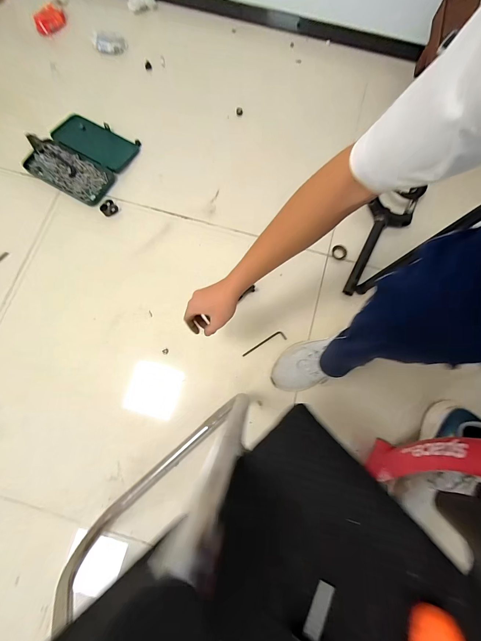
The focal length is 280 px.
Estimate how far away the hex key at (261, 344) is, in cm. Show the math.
Opposite edges: (242, 354), (286, 336)
True size: about 12.5 cm
Size in the image = sqrt((286 - 242)^2 + (354 - 336)^2) = 48 px
Distance from the camera = focal length * true size / size in the image = 280 * 12.5 / 48 = 72.9 cm
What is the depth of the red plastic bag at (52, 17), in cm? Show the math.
Opposite edges: (35, 28), (64, 11)
True size: about 10.7 cm
Size in the image = sqrt((64 - 35)^2 + (28 - 11)^2) = 34 px
Distance from the camera = focal length * true size / size in the image = 280 * 10.7 / 34 = 88.1 cm
